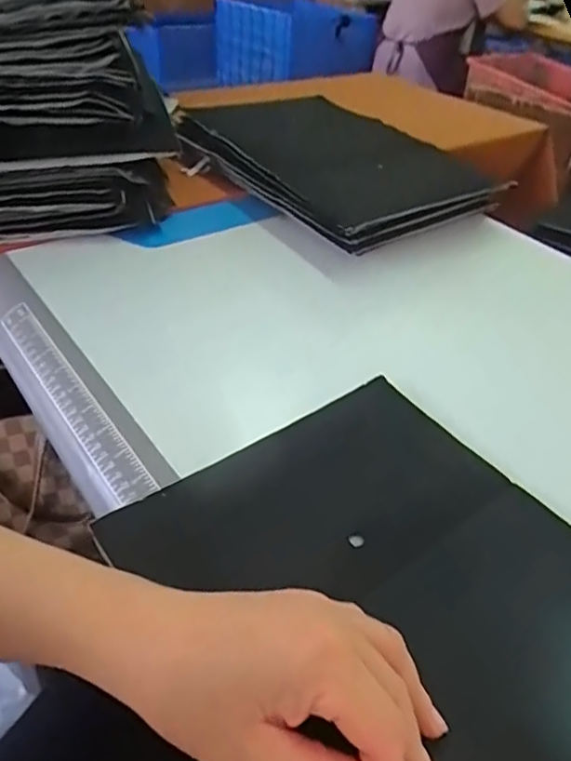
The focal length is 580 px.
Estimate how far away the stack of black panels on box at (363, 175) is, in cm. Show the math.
Edge pixels: (172, 118), (514, 184)
True span ≈ 41.3 cm
Span in the image = sqrt((514 - 172)^2 + (184 - 118)^2) = 348 px
Distance from the camera = focal length * true span / span in the image = 580 * 41.3 / 348 = 68.8 cm
